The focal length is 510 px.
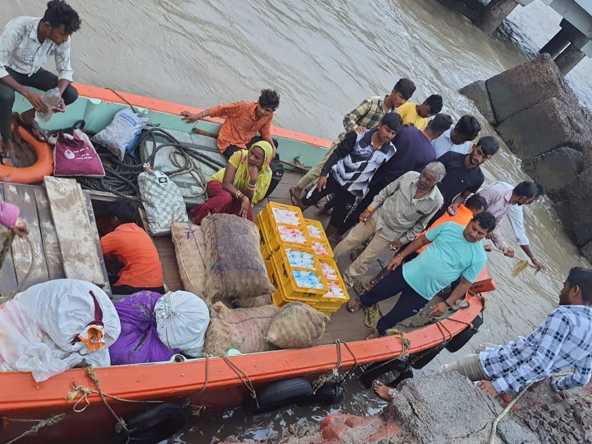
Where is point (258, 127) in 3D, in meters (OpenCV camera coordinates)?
(-0.38, -0.94, 5.14)

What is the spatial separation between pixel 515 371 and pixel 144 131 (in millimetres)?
3761

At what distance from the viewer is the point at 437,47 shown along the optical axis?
1464cm

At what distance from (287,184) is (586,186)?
27.4 ft

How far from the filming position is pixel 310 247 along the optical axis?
15.2 feet

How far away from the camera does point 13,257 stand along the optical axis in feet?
10.9

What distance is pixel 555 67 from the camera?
1271 centimetres

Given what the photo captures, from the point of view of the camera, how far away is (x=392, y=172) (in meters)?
5.15

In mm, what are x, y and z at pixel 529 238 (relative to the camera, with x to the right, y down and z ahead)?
(4530, 325, 10265)

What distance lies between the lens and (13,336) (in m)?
2.78

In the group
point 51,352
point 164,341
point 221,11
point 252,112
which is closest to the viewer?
point 51,352

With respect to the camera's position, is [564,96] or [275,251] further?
[564,96]

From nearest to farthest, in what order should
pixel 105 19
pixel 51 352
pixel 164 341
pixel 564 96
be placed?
pixel 51 352, pixel 164 341, pixel 105 19, pixel 564 96

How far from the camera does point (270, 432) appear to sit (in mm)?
4313

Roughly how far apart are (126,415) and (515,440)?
278cm

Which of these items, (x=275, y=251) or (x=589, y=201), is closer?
(x=275, y=251)

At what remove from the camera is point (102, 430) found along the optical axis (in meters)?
3.37

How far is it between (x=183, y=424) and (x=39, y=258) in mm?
1523

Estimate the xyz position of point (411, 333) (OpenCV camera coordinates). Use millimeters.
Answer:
(1115, 1078, 5003)

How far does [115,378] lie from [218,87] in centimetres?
615

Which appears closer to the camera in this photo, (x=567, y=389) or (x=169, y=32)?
(x=567, y=389)

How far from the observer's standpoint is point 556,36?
1879 centimetres

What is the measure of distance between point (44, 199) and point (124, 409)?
5.54ft
